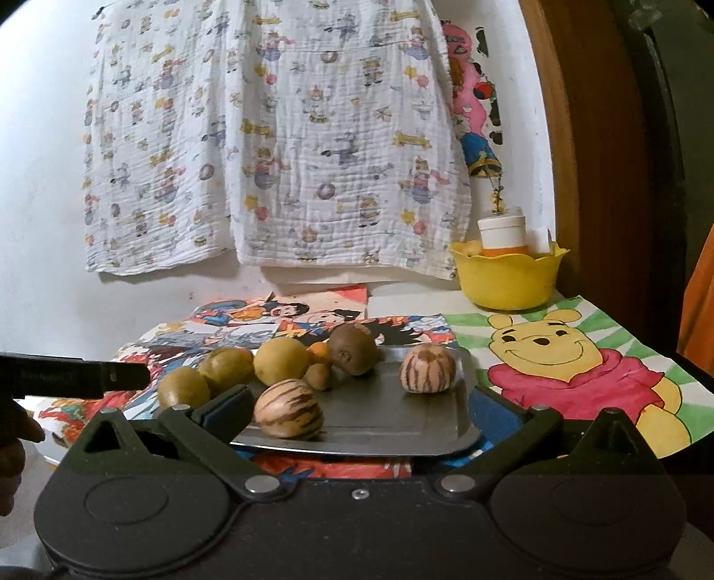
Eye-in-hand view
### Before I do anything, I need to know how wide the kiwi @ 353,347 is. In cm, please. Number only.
5.0

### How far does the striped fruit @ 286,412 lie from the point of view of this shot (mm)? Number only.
227

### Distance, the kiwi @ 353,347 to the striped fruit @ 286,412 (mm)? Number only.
131

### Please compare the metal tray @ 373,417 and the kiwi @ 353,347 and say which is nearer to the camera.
metal tray

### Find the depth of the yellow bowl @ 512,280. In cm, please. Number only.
46.9

